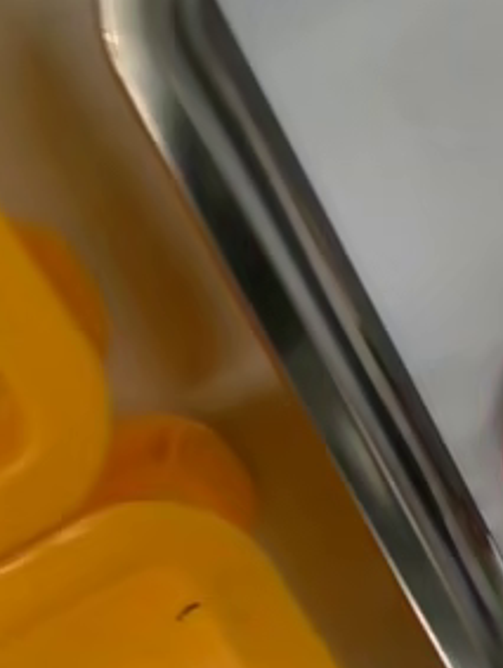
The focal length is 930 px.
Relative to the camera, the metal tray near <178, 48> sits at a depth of 205 mm.
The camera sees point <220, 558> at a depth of 185 mm.
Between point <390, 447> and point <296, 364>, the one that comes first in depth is point <296, 364>.
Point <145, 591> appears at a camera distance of 259 mm.
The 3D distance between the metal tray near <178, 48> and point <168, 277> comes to 58 mm.
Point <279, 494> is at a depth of 255 mm.
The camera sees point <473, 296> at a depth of 239 mm.
